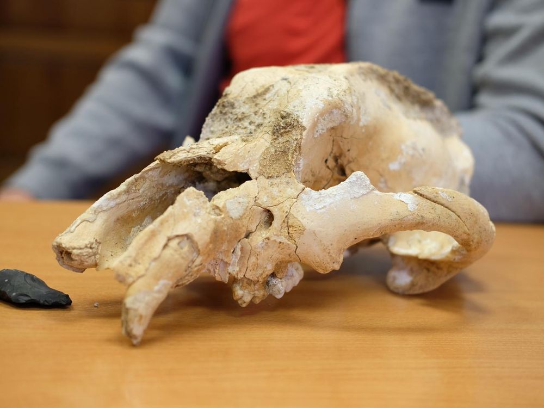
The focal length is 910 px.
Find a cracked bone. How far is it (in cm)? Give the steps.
Location: (291, 193)
Endpoints: (53, 245), (468, 150)
Apparent span = √((468 - 53)² + (245 - 150)²) = 426 px
Actual span ≈ 31.0 cm
Distance from the camera = focal length · actual span / apparent span = 910 · 31.0 / 426 = 66.2 cm
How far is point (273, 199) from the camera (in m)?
0.642
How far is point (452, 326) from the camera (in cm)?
67.4
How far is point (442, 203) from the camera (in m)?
0.673
